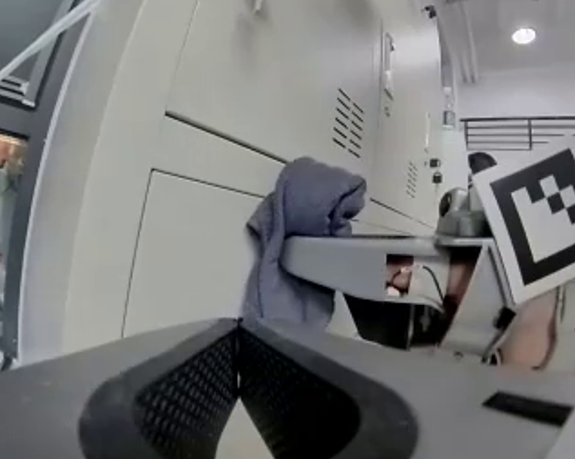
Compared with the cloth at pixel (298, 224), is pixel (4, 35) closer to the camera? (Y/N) N
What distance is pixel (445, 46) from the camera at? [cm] 455.2 cm
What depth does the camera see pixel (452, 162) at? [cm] 86.2 cm
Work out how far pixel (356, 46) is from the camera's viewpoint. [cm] 28.3 cm
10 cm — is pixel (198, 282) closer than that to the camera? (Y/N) N
